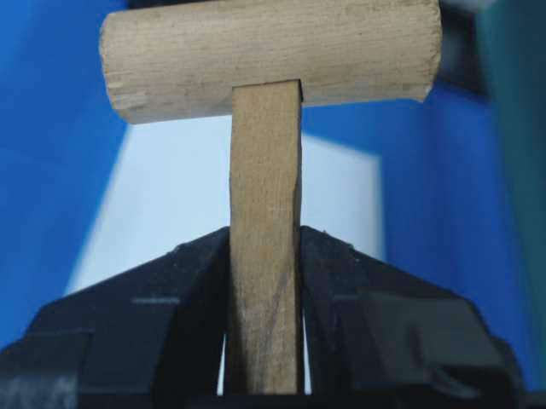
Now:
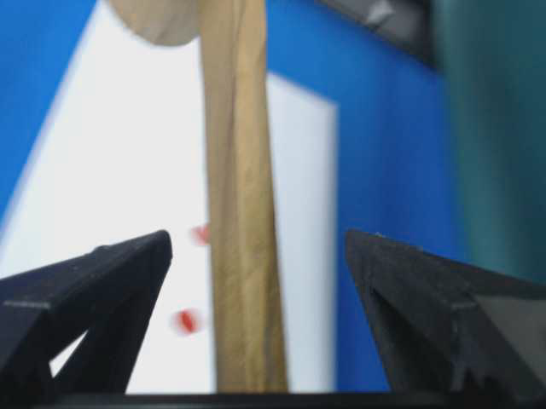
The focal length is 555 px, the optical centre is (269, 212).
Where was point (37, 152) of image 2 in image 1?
[88, 257]
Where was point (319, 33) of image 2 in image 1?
hidden
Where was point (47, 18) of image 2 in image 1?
[87, 126]
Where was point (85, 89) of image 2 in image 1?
[129, 188]
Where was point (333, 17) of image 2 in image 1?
hidden
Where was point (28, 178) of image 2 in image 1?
[81, 284]
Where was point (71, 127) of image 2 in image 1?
[118, 227]
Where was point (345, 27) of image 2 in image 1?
hidden
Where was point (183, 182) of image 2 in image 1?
hidden
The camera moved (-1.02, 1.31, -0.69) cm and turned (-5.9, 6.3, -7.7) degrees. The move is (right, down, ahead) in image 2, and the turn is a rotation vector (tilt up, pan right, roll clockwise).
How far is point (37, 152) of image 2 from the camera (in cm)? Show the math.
Same point in image 1: (88, 257)
Lens distortion: small
With the camera's turn undone = (88, 257) rotated by (5.9, -6.3, 7.7) degrees = (17, 171)
Shift in x = 17 - 37 = -20 px
Pixels from centre = 17 - 269 = -252 px
Depth = (focal length * move right - pixels from centre * move ahead) / shift = (555 * (-1.02) - (-252) * (-0.69)) / (-20) = (-566.1 - 173.88) / (-20) = -739.98 / (-20) = 37.0 cm
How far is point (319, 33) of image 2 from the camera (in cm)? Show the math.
Same point in image 1: hidden, so can't triangulate
Depth: about 58.3 cm
